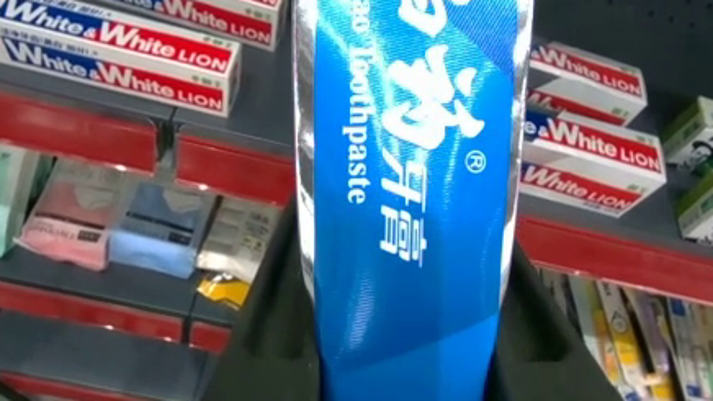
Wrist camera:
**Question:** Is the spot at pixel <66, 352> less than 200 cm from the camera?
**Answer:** Yes

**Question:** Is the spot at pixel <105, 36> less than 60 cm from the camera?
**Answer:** Yes

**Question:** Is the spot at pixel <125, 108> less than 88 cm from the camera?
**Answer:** Yes

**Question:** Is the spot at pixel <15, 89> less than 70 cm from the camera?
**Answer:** Yes

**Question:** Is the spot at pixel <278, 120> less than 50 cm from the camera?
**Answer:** Yes

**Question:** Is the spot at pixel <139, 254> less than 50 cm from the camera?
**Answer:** No

